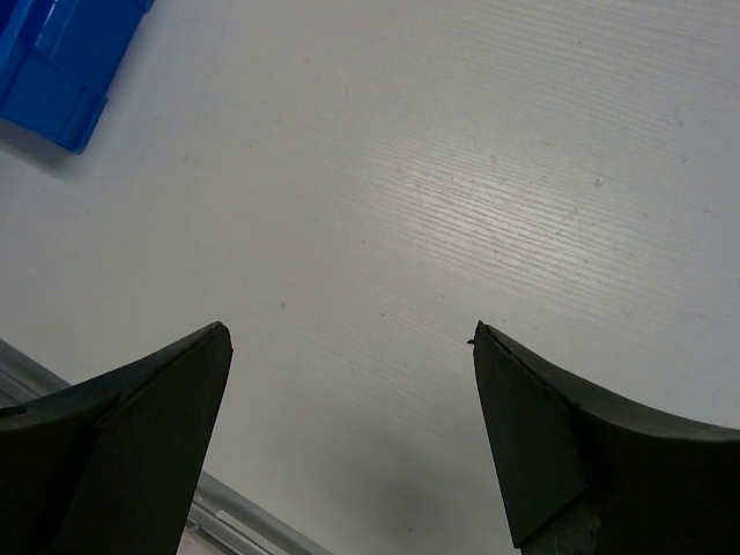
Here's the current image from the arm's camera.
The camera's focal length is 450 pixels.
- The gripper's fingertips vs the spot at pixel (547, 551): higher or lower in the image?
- higher
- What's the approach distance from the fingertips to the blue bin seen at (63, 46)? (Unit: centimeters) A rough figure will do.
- 26cm
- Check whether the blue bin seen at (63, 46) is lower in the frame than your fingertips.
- no
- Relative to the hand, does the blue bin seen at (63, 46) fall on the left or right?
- left
